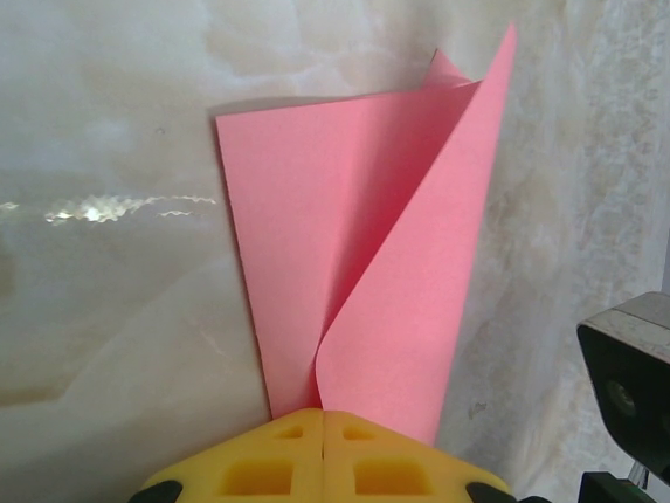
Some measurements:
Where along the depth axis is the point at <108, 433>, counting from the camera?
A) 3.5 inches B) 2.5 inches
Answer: B
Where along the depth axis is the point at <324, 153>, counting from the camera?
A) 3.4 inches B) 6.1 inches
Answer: A
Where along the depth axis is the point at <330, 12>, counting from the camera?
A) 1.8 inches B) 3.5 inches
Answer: B
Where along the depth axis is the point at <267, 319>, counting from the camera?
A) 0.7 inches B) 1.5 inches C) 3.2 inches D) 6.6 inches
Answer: C
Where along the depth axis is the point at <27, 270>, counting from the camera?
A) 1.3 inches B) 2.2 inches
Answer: B
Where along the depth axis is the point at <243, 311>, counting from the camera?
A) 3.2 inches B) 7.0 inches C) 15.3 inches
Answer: A
